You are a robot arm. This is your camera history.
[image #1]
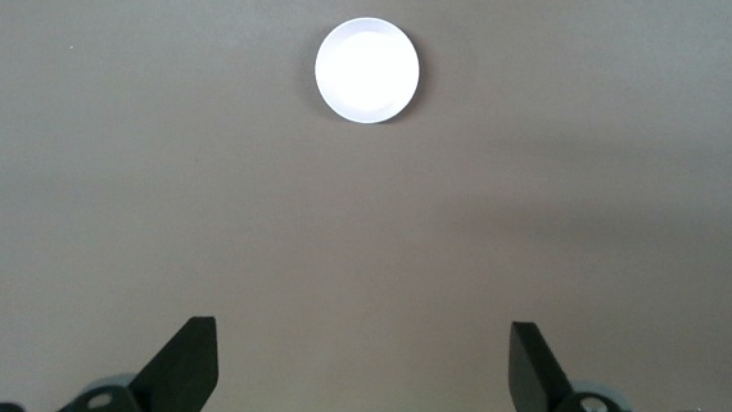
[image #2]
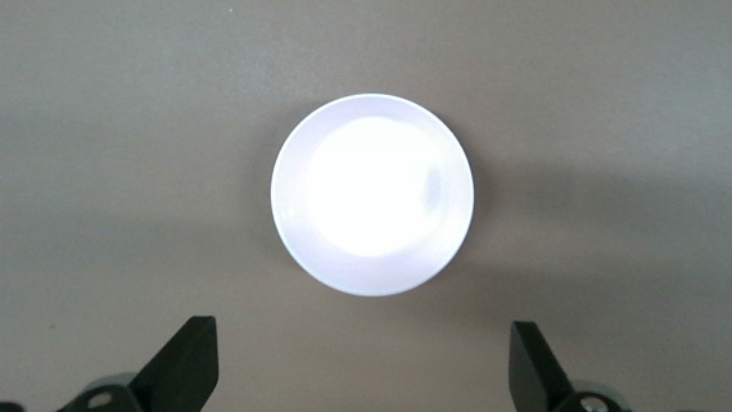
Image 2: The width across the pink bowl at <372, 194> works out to 0.123 metres.
